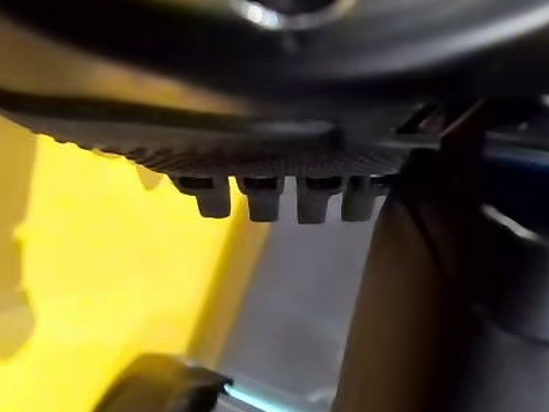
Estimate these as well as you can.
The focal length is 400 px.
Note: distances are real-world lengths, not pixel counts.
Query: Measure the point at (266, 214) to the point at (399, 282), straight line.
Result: About 3.5 inches.
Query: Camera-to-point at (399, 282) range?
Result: About 2.2 inches.
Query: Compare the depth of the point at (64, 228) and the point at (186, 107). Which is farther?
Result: The point at (64, 228).
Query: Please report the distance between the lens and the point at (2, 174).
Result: About 4.6 inches.
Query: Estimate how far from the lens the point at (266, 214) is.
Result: About 5.6 inches.
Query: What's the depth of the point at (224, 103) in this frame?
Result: About 2.0 inches.
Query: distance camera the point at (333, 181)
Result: About 4.3 inches.
